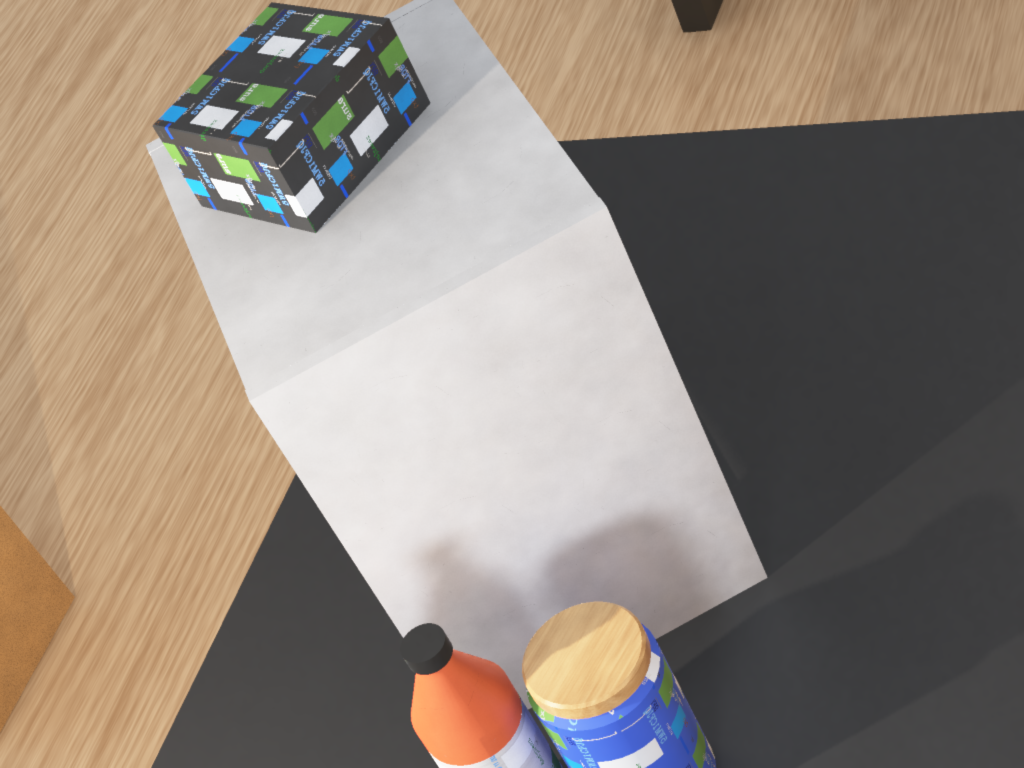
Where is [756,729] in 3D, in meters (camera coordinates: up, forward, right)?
(-0.235, 1.356, 0.166)

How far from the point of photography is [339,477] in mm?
1255

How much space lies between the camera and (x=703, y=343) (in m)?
1.636

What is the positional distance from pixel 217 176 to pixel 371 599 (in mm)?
408

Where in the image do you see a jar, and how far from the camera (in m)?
(610,693), 1.226 m

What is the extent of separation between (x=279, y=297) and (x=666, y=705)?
0.355 m

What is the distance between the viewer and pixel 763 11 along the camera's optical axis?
3.011 meters

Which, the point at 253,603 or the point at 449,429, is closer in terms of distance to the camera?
the point at 449,429

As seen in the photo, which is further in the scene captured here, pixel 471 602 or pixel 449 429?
pixel 471 602

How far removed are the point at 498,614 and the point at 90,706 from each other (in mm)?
1265

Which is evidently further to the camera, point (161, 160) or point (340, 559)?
point (340, 559)

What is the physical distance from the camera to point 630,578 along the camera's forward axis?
4.580 ft

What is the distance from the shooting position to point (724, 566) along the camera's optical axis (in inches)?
55.95

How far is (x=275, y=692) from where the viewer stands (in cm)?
153.8

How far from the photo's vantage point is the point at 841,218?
1.681m

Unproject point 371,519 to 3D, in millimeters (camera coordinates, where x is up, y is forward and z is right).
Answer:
(-87, 1284, -90)

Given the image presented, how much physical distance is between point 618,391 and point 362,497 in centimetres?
17.9

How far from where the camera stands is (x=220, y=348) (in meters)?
2.915
